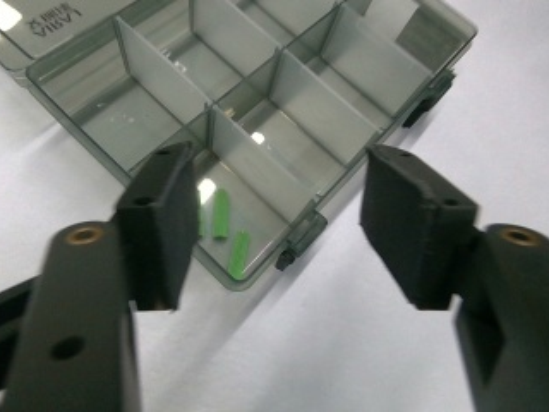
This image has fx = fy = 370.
Question: What's the z-distance of the spot at <302, 86> from the camera? In inches, please. Digits only.
Answer: 7.5

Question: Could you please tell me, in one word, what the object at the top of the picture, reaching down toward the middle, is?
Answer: Box

Question: Report the depth value at the spot at <434, 381>. In inches, please. Digits only.
Answer: 7.2

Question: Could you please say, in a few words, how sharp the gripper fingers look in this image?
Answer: Somewhat blurry and out of focus.

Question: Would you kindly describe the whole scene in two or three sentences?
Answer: A translucent grey plastic organizer box with several compartments sits open on a white surface. A few small green pieces lie in the compartment at its nearest corner, while the other compartments look mostly empty. Two dark gripper fingers reach in from the left and right sides of the view.

